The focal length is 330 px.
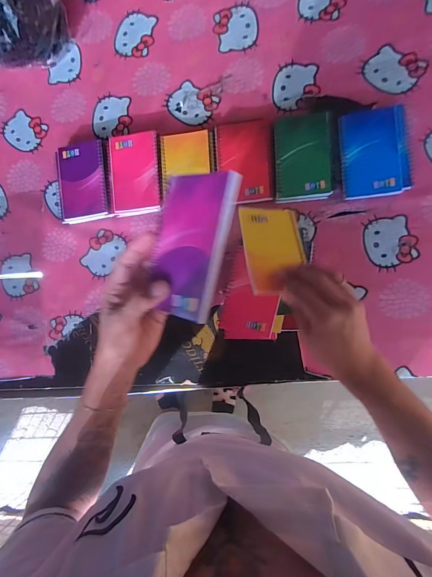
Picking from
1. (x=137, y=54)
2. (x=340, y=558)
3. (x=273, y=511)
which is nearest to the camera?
(x=340, y=558)

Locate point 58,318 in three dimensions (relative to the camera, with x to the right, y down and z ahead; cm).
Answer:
(-29.5, 6.1, 55.6)

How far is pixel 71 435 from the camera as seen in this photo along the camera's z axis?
1.139 ft

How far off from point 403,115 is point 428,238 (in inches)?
7.63

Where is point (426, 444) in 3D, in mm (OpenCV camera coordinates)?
(227, 180, 378)

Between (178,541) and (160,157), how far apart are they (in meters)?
0.574

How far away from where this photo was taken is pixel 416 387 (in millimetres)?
1516

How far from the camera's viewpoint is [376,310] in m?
0.577

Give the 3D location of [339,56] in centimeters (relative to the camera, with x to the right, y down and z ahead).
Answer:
(18.4, -35.8, 66.8)

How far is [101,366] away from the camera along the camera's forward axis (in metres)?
0.340

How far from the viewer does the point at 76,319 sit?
0.558 m

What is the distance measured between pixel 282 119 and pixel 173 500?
0.605 meters

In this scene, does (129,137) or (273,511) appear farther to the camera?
(129,137)

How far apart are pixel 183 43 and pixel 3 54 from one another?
314mm

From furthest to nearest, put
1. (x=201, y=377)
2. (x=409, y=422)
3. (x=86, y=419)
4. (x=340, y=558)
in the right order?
(x=201, y=377) > (x=409, y=422) > (x=86, y=419) > (x=340, y=558)

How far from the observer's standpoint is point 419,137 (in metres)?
0.631

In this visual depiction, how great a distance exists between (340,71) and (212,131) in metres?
0.228

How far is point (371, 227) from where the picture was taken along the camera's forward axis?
60.3cm

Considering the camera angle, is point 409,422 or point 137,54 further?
point 137,54

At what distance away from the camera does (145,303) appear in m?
0.322

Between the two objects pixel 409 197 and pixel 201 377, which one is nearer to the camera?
pixel 201 377

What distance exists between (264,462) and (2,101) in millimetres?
795

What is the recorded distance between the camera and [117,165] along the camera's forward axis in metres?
0.597
